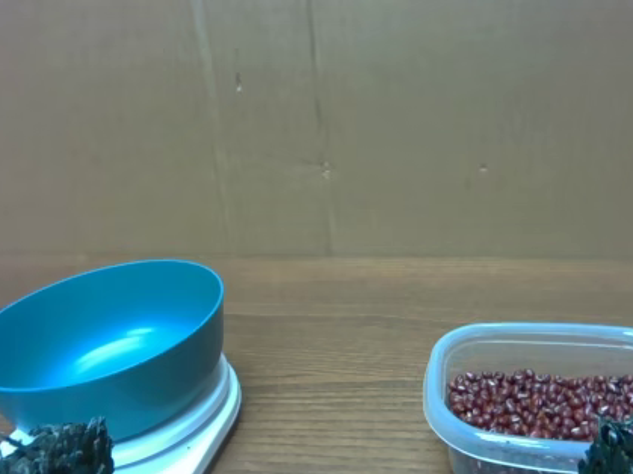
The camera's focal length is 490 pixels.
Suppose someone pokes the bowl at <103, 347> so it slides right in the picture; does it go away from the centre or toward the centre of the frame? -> Toward the centre.
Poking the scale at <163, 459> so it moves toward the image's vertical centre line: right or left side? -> Left.
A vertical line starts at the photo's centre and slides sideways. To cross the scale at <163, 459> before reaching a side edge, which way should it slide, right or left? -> Left.
